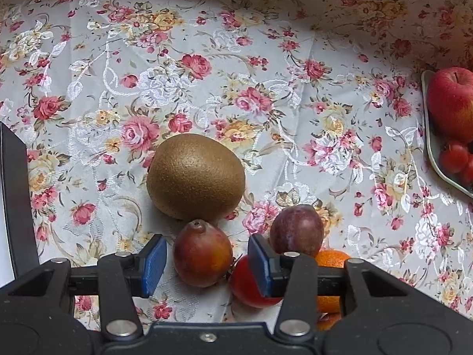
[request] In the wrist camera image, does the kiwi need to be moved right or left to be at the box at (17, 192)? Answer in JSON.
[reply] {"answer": "left"}
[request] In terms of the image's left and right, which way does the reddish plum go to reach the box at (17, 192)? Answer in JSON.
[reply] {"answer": "left"}
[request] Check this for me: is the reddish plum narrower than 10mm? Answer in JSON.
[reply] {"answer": false}
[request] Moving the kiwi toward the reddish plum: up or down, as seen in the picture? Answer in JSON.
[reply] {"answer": "down"}
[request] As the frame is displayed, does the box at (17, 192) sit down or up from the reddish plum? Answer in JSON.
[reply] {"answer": "up"}
